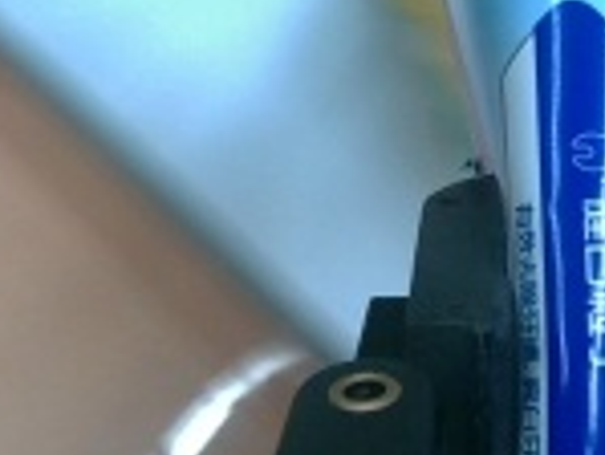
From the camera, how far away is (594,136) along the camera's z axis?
78 millimetres

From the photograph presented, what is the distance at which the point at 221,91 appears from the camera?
30.0 centimetres

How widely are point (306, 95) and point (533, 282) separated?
0.22m

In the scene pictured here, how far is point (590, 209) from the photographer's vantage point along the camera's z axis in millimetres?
78

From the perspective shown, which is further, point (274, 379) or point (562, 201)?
point (274, 379)

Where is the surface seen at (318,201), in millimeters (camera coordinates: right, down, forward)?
(6, -8, 279)

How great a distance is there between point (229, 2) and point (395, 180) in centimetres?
9.1

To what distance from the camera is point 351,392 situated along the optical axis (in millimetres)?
74

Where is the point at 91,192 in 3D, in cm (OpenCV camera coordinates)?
(-6.1, -1.1, 28.5)

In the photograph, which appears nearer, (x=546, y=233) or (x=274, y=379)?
(x=546, y=233)

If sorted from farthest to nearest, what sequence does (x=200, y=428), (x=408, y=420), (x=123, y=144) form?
1. (x=123, y=144)
2. (x=200, y=428)
3. (x=408, y=420)

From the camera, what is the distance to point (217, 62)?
30.5 cm

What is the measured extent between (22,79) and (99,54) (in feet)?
0.09

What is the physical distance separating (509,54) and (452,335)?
0.03 meters

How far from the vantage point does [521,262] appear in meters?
0.08

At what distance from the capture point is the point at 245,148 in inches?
11.41

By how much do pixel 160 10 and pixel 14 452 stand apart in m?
0.15

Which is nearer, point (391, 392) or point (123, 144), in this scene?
point (391, 392)

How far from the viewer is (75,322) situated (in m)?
0.27

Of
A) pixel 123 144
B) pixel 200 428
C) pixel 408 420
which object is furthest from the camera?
pixel 123 144

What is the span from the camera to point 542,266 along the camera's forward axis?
0.259ft

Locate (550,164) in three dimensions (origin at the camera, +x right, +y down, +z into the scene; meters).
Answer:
(0.023, -0.006, 0.079)

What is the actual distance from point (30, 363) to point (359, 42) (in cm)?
14.2
